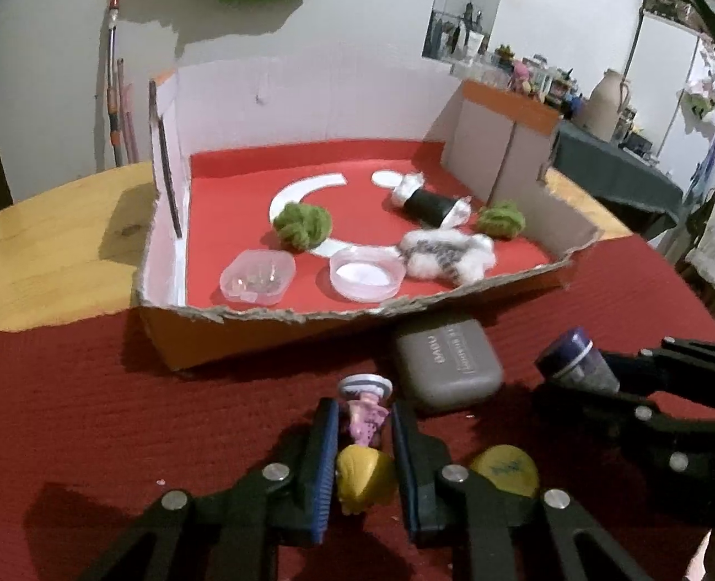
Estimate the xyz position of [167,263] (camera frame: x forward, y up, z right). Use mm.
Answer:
(160, 16, -101)

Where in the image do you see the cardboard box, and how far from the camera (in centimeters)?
(254, 334), 12.1 centimeters

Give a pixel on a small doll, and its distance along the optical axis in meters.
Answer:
[365,451], 0.092 meters

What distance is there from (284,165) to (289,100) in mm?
60

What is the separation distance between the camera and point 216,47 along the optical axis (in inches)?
33.34

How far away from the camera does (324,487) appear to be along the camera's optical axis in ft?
0.235

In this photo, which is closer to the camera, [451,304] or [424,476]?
[424,476]

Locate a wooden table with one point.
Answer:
[50,250]

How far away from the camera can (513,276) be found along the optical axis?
0.464 ft

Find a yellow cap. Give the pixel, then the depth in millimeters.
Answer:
(505, 472), 108 millimeters

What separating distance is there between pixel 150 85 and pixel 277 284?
0.415 ft

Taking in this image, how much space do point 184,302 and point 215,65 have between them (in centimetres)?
19.2

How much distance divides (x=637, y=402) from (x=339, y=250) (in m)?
0.166

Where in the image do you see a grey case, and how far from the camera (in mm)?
(447, 364), 137 mm

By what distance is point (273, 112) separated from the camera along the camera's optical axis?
0.842 feet

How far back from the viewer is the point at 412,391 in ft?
0.428

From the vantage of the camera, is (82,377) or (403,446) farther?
(82,377)

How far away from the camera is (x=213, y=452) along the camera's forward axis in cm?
11.4

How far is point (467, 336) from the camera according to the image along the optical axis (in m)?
0.151

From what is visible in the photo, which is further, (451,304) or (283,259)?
(283,259)

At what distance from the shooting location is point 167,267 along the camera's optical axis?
0.518 feet

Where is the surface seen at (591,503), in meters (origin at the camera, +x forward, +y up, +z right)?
(0.107, -0.097, 0.111)
